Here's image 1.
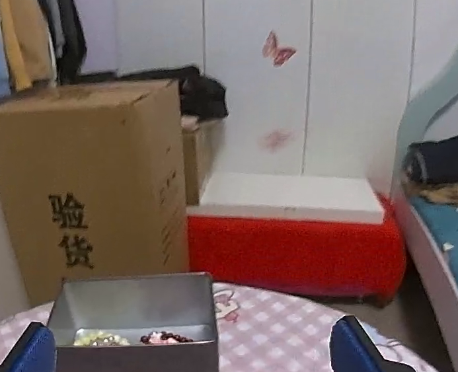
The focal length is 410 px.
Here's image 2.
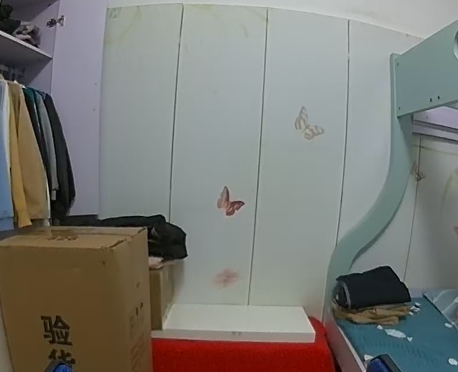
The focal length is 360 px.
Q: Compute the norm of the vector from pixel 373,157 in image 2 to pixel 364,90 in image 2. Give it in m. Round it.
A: approx. 0.3 meters
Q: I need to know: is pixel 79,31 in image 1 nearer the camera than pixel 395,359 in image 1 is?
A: nope
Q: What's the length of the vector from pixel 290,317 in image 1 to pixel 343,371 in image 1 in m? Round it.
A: approx. 0.3 meters
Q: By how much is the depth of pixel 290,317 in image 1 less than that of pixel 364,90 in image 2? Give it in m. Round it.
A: 1.2 meters
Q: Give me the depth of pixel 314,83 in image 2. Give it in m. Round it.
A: approx. 1.7 meters
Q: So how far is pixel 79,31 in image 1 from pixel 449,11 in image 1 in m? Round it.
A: approx. 1.4 meters
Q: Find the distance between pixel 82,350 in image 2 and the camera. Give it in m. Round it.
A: approx. 1.0 meters
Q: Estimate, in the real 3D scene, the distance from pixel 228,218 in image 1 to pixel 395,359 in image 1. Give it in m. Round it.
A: approx. 1.1 meters
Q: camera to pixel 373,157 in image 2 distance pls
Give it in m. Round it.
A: approx. 1.7 meters
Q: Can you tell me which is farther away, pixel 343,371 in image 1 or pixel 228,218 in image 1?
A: pixel 228,218 in image 1
